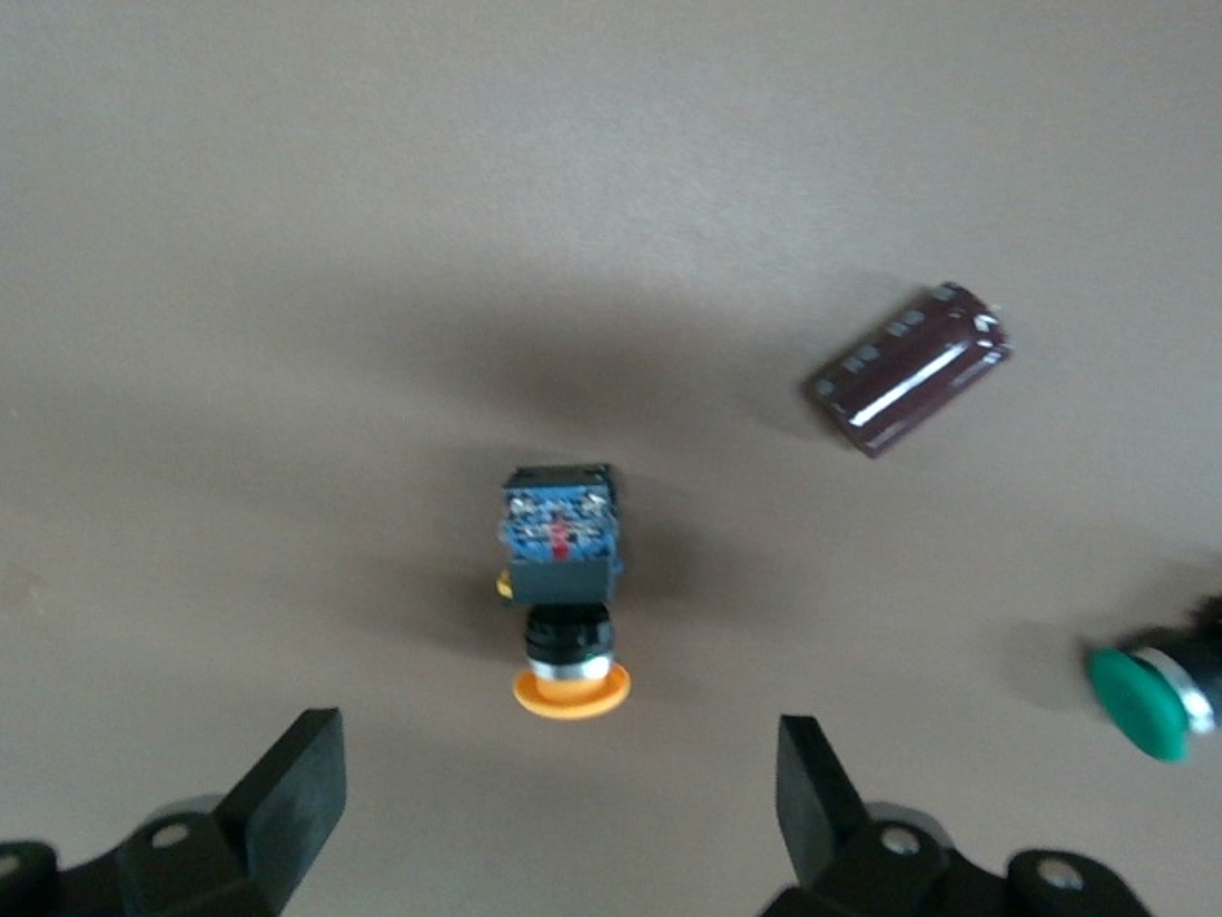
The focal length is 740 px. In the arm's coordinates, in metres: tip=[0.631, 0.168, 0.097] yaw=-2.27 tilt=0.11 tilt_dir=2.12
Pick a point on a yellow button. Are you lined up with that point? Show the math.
Yellow button: at (564, 602)
Where the gripper would land: (587, 602)
Offset right in the picture ~ -0.007 m
Offset up in the picture ~ -0.001 m
Picture right, in the arm's axes = (cos(yaw), sin(yaw)) = (cos(-2.27), sin(-2.27)) = (-0.644, -0.765)
Picture up, in the arm's axes = (-sin(yaw), cos(yaw)) = (0.765, -0.644)
Move = offset right * picture right + offset up * picture up = -0.007 * (-0.644, -0.765) + (-0.001) * (0.765, -0.644) = (0.004, 0.006) m
New position = tip + move = (0.631, 0.168) + (0.004, 0.006) = (0.635, 0.174) m
Distance to move = sqrt(0.004**2 + 0.006**2) = 0.007 m
Lined up (within 0.02 m)? 0.007 < 0.02, so yes
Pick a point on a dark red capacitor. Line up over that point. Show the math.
Dark red capacitor: at (911, 369)
Where the gripper would land: (587, 602)
Offset right in the picture ~ 0.096 m
Offset up in the picture ~ 0.072 m
Picture right, in the arm's axes = (cos(yaw), sin(yaw)) = (cos(-2.27), sin(-2.27)) = (-0.644, -0.765)
Picture up, in the arm's axes = (-sin(yaw), cos(yaw)) = (0.765, -0.644)
Move = offset right * picture right + offset up * picture up = 0.096 * (-0.644, -0.765) + 0.072 * (0.765, -0.644) = (-0.007, -0.120) m
New position = tip + move = (0.631, 0.168) + (-0.007, -0.120) = (0.624, 0.048) m
Distance to move = sqrt((-0.007)**2 + (-0.120)**2) = 0.120 m
Lined up to begin with (within 0.02 m)? 0.120 >= 0.02, so no
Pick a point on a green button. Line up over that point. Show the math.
Green button: at (1146, 698)
Where the gripper would land: (587, 602)
Offset right in the picture ~ 0.182 m
Offset up in the picture ~ -0.036 m
Picture right, in the arm's axes = (cos(yaw), sin(yaw)) = (cos(-2.27), sin(-2.27)) = (-0.644, -0.765)
Picture up, in the arm's axes = (-sin(yaw), cos(yaw)) = (0.765, -0.644)
Move = offset right * picture right + offset up * picture up = 0.182 * (-0.644, -0.765) + (-0.036) * (0.765, -0.644) = (-0.145, -0.116) m
New position = tip + move = (0.631, 0.168) + (-0.145, -0.116) = (0.486, 0.052) m
Distance to move = sqrt((-0.145)**2 + (-0.116)**2) = 0.186 m
Lined up to begin with (within 0.02 m)? 0.186 >= 0.02, so no
